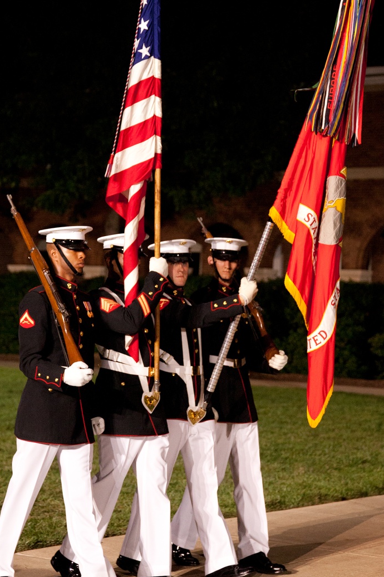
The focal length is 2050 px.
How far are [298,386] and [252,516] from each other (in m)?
23.0

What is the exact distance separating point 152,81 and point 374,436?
12124mm

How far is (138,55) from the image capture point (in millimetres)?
13511

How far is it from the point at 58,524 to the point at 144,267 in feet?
86.2

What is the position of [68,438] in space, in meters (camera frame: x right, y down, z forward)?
(-0.69, 0.84, 11.45)

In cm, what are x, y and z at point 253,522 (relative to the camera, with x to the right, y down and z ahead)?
(39, 148, 1295)

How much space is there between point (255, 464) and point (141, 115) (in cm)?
238

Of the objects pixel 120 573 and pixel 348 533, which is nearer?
pixel 120 573

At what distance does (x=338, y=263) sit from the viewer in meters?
13.6

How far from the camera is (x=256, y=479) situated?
13120 millimetres

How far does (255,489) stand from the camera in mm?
13043

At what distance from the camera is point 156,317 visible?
12.2 meters

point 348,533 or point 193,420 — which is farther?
point 348,533

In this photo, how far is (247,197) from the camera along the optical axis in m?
50.2

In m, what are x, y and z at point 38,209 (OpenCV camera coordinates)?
(-4.03, -2.06, 53.57)

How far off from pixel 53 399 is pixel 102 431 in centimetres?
67

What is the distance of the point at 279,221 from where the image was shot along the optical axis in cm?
1357

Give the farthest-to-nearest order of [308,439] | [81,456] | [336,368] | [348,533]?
[336,368], [308,439], [348,533], [81,456]

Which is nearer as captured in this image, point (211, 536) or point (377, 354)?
point (211, 536)

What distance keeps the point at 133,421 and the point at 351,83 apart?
119 inches

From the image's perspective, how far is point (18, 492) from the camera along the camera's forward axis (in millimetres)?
11345

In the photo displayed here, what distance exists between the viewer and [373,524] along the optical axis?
16.0 metres

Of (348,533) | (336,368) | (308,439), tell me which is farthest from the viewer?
(336,368)
